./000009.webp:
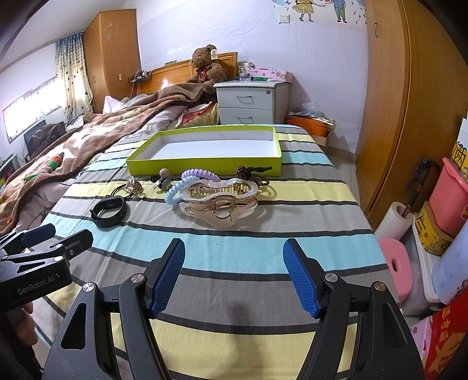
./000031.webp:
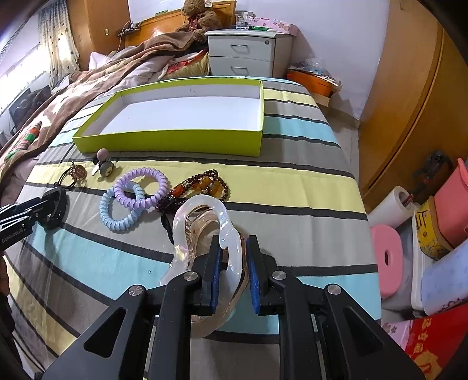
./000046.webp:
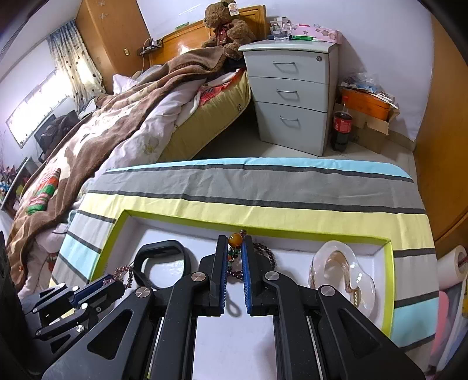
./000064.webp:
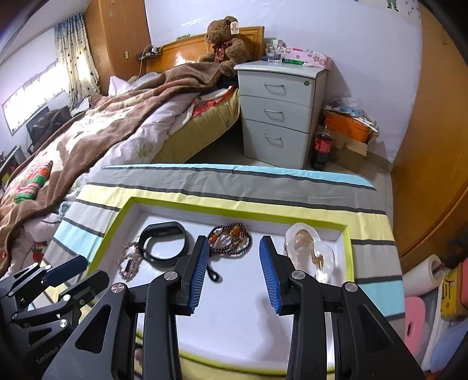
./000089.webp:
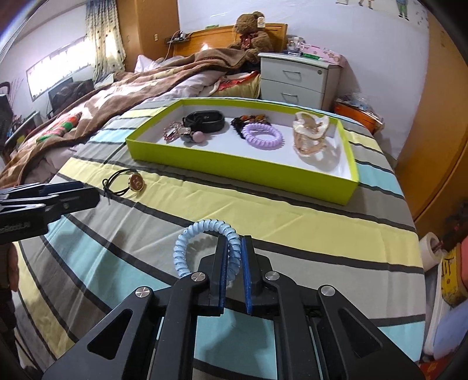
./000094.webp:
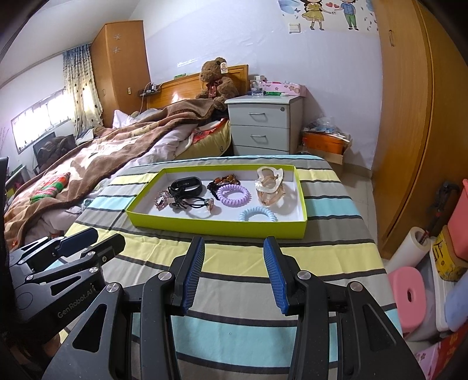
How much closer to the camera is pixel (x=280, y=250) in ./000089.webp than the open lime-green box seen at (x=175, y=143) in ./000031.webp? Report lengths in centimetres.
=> 4 centimeters
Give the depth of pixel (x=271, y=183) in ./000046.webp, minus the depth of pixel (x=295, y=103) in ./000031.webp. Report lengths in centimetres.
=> -6 centimeters
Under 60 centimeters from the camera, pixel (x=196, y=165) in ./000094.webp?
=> yes
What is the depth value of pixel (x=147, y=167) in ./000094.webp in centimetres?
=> roughly 47 centimeters
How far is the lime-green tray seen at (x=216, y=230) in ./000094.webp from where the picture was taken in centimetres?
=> roughly 24 centimeters
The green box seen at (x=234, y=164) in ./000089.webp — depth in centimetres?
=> roughly 17 centimeters
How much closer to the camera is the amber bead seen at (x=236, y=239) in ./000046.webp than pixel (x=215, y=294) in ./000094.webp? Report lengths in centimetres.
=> 5 centimeters
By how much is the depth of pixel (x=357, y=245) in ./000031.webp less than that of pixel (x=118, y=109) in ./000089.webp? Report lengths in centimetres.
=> 42 centimeters
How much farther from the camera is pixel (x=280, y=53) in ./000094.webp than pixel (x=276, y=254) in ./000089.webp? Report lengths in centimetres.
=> 89 centimeters
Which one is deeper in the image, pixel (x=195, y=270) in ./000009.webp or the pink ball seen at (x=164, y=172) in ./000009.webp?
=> the pink ball seen at (x=164, y=172) in ./000009.webp
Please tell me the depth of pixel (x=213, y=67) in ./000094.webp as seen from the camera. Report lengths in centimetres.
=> roughly 105 centimeters
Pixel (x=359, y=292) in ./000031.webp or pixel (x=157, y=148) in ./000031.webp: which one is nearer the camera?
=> pixel (x=359, y=292) in ./000031.webp
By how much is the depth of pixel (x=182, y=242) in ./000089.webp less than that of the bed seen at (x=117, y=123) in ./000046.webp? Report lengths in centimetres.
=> 56 centimeters
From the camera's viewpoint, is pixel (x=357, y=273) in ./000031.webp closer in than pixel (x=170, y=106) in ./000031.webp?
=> yes
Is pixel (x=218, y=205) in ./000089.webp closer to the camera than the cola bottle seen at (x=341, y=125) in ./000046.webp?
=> yes
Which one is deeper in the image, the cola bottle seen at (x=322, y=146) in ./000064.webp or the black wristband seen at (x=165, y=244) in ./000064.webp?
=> the cola bottle
